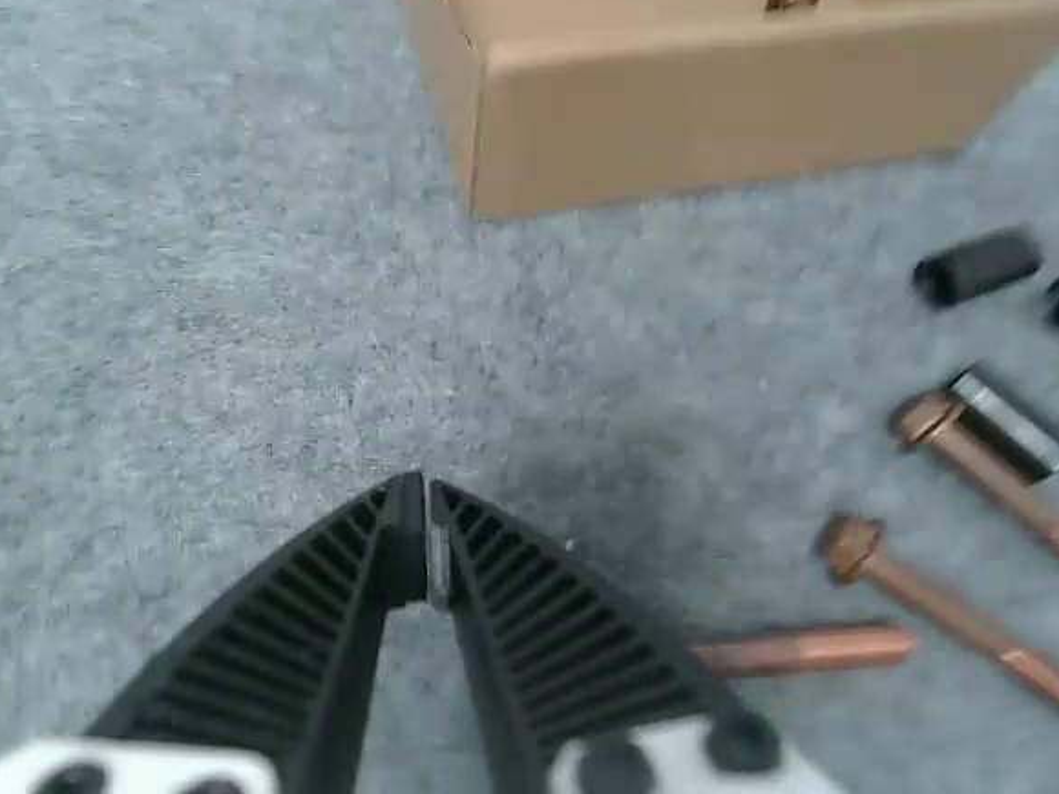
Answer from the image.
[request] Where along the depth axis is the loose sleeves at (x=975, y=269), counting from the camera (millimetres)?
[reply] About 255 mm.
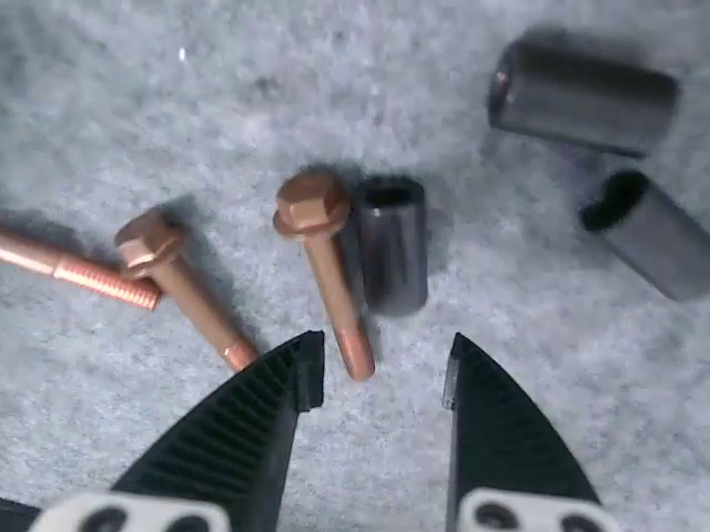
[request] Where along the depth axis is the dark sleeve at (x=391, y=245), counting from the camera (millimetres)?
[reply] About 124 mm.
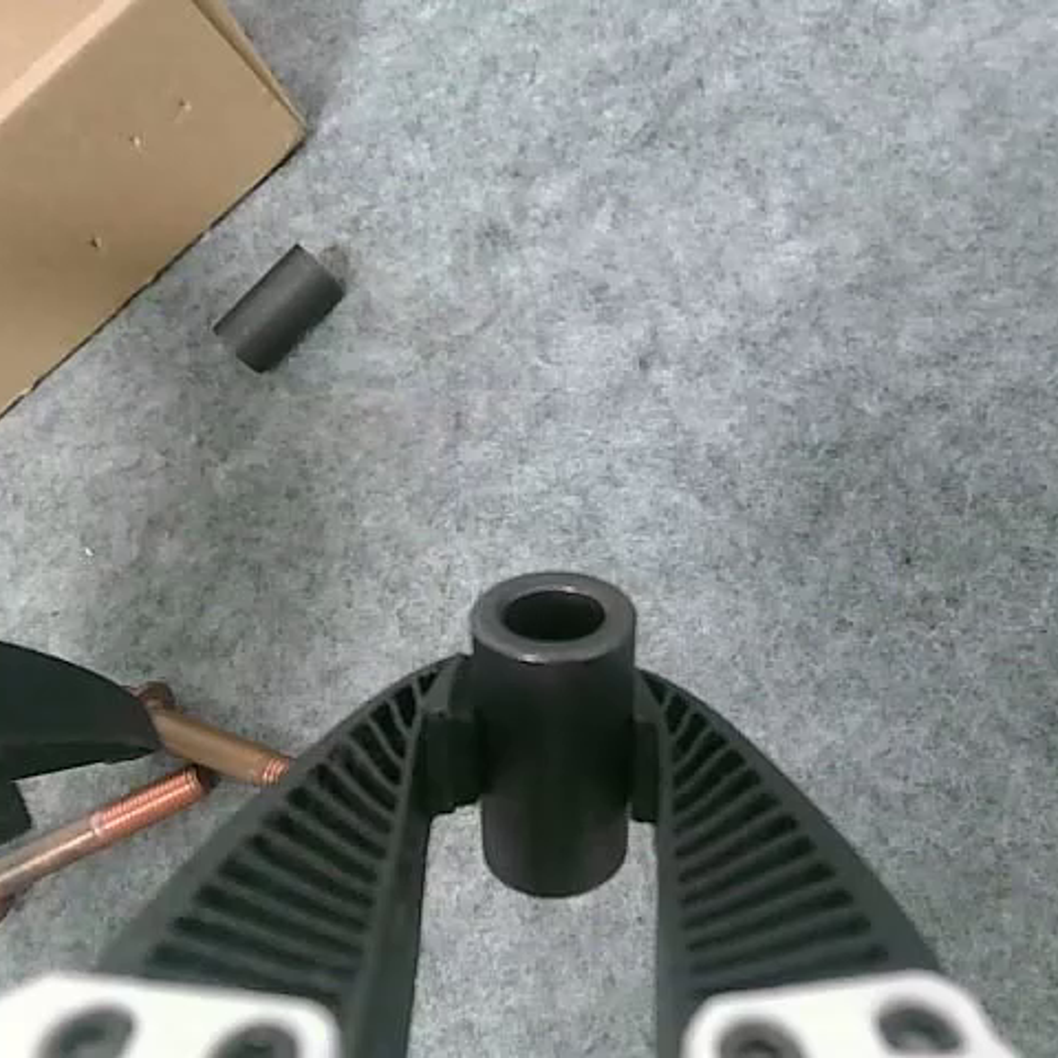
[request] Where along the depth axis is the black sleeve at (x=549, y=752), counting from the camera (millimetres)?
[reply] About 114 mm.
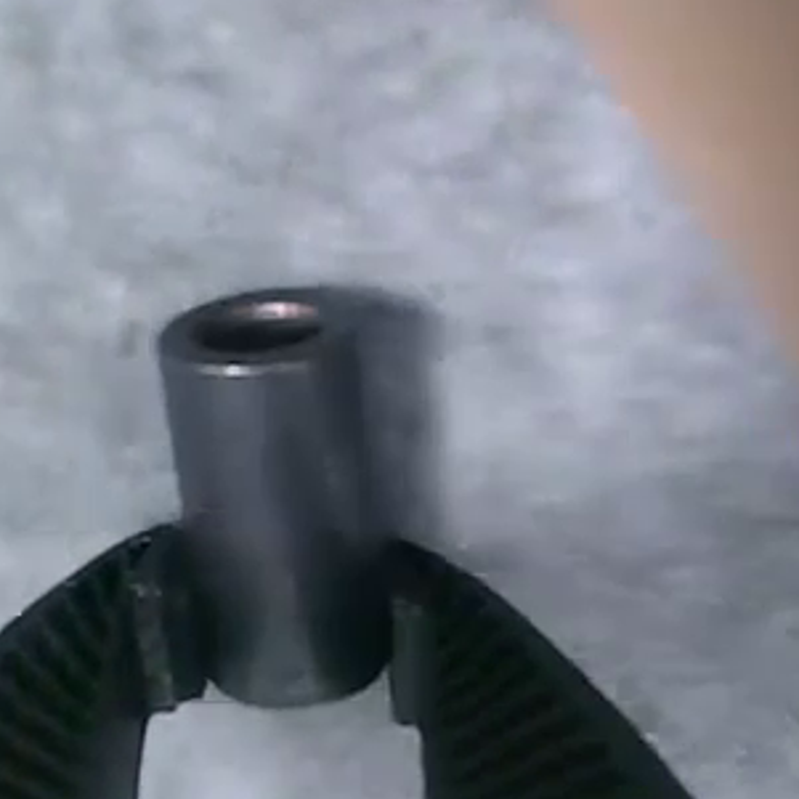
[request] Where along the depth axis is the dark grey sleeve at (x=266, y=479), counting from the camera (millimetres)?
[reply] About 103 mm.
